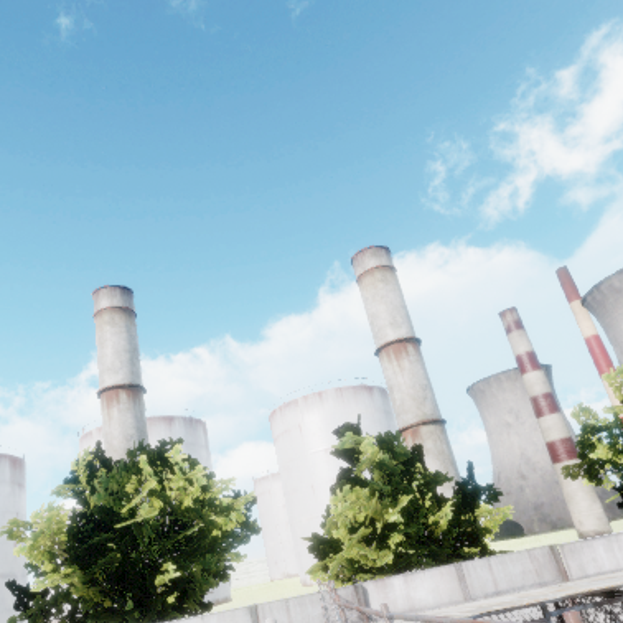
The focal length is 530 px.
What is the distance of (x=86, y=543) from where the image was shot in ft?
53.0

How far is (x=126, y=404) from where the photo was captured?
60.6 m

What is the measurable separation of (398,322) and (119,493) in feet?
182

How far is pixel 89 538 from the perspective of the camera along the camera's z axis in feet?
53.5

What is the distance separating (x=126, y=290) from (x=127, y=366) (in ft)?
36.3

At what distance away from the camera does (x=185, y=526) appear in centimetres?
1749

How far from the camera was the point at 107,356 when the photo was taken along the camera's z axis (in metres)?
63.0

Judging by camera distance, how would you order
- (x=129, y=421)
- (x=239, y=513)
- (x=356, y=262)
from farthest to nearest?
(x=356, y=262)
(x=129, y=421)
(x=239, y=513)

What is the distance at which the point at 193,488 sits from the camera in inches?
672

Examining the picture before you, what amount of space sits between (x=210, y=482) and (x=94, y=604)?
5.48 metres

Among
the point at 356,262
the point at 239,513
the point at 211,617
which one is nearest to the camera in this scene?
the point at 211,617

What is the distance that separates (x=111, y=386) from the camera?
60876 millimetres

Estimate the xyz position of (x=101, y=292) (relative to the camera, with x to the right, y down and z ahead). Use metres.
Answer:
(-27.71, -2.26, 66.92)

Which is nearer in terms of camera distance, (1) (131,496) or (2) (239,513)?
(1) (131,496)

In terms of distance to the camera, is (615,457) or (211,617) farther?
(615,457)

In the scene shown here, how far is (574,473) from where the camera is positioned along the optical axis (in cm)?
2222

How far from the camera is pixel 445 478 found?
1790 cm

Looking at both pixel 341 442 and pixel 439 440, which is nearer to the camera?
pixel 341 442

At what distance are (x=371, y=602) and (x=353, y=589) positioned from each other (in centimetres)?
62

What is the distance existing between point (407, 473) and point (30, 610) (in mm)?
12843

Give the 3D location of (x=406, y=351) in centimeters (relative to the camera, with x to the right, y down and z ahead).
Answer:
(1147, 543, 6749)

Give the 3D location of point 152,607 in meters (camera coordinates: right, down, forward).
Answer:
(-5.05, 9.37, 15.41)

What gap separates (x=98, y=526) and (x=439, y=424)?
52.7 m
